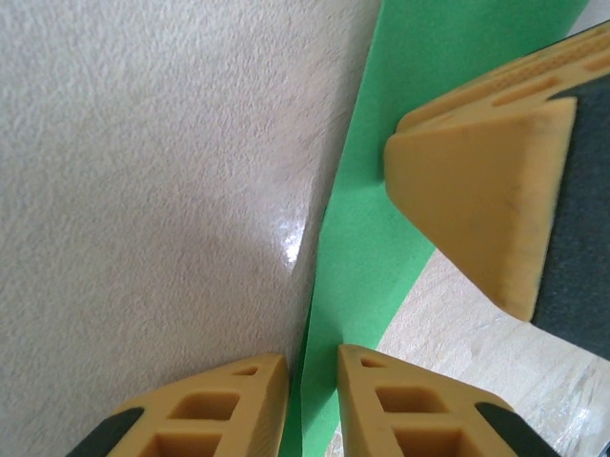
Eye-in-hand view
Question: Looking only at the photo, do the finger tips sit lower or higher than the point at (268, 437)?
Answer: Higher

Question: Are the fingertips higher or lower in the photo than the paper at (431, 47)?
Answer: Lower

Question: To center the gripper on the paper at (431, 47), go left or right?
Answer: Right

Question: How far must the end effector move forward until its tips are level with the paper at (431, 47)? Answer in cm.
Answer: 2.5 cm

